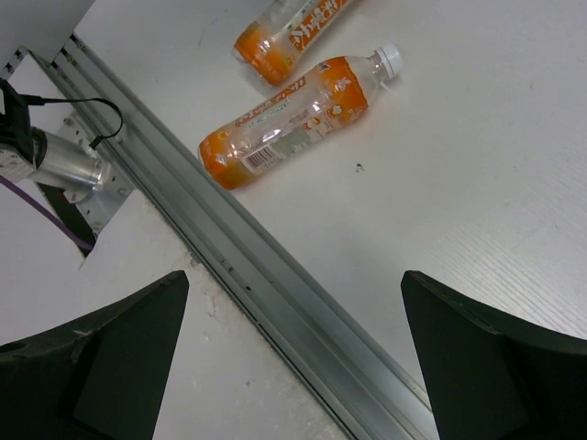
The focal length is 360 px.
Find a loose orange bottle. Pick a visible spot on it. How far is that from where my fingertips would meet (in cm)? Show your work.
Where the fingertips would meet: at (293, 279), depth ≈ 14.9 cm
Loose orange bottle: at (293, 124), depth ≈ 35.9 cm
Forward = object depth - fingertip depth = 35.9 - 14.9 = 21.0 cm
Right of the fingertips ≈ -0.2 cm
Down from the fingertips ≈ -12.1 cm
Distance = sqrt(forward^2 + right^2 + down^2) = sqrt(21.0^2 + (-0.2)^2 + (-12.1)^2) = 24.2 cm
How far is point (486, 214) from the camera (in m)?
0.317
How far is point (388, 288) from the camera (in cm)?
33.8
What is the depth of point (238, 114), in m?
0.441
